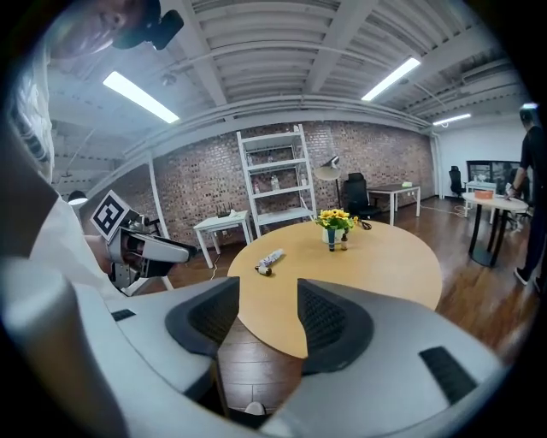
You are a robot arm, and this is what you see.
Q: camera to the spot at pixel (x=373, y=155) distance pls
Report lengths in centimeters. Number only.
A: 255.0
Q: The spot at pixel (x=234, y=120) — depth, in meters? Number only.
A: 2.269
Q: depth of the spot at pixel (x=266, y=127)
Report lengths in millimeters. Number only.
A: 2372
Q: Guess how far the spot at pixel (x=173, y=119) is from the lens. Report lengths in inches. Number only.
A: 54.5
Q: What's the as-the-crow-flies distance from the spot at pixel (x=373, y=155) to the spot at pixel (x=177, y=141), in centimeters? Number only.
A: 463.5
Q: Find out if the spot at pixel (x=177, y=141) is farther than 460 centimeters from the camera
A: no
